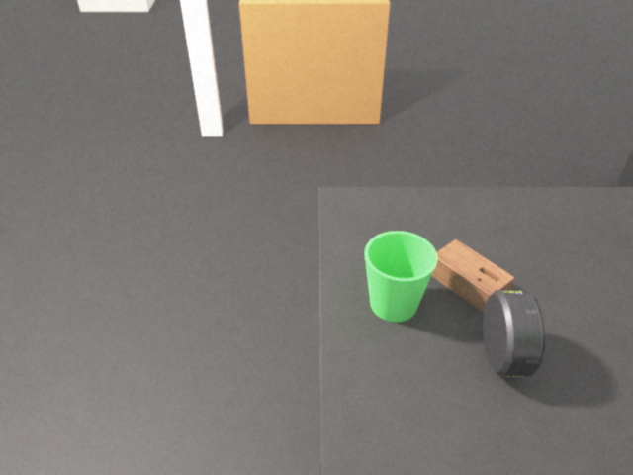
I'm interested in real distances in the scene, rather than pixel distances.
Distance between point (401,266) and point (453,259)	6.5 cm
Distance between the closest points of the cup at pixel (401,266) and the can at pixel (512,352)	6.2 cm
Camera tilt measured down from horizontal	42°
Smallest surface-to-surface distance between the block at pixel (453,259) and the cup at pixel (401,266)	3.7 cm
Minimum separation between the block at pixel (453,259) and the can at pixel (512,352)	1.8 cm
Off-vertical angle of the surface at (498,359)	0°
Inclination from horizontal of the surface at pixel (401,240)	81°
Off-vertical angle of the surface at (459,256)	90°
